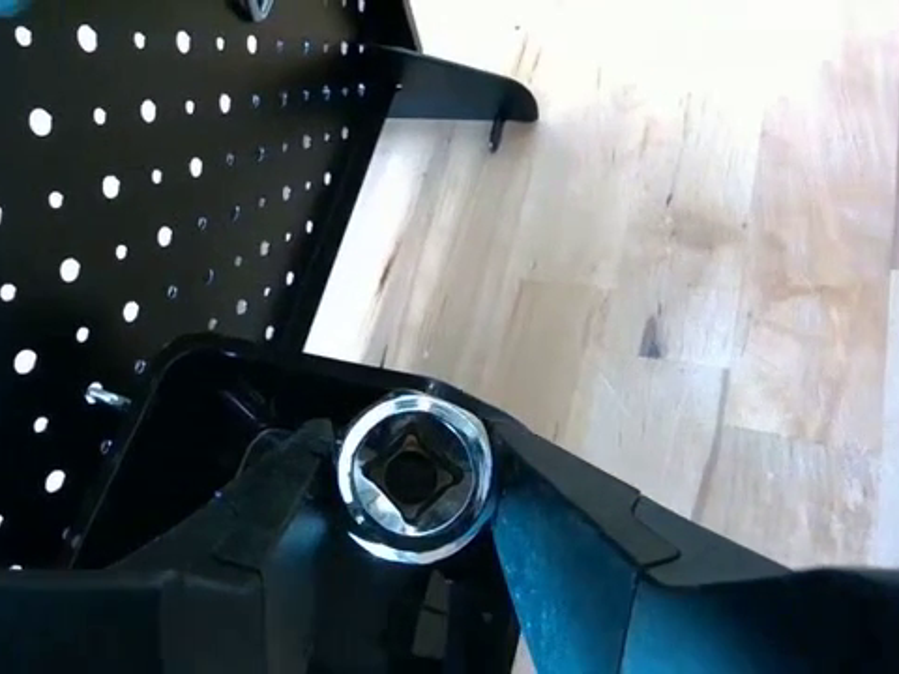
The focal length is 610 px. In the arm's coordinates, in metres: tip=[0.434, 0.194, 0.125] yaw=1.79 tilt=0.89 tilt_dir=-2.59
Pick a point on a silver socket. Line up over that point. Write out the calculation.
Silver socket: at (412, 476)
Where the gripper would land: (418, 448)
Gap right in the picture: about 0.001 m
Gap up in the picture: about -0.006 m
Picture right, in the arm's axes = (cos(yaw), sin(yaw)) = (cos(1.79), sin(1.79)) = (-0.217, 0.976)
Picture up, in the arm's axes = (-sin(yaw), cos(yaw)) = (-0.976, -0.217)
Move = gap right * picture right + gap up * picture up = 0.001 * (-0.217, 0.976) + (-0.006) * (-0.976, -0.217) = (0.006, 0.002) m
Target = tip + move = (0.434, 0.194) + (0.006, 0.002) = (0.440, 0.196) m
Length of the move = sqrt(0.006^2 + 0.002^2) = 0.006 m
Lined up before moving (within 0.02 m)? 0.006 < 0.02, so yes
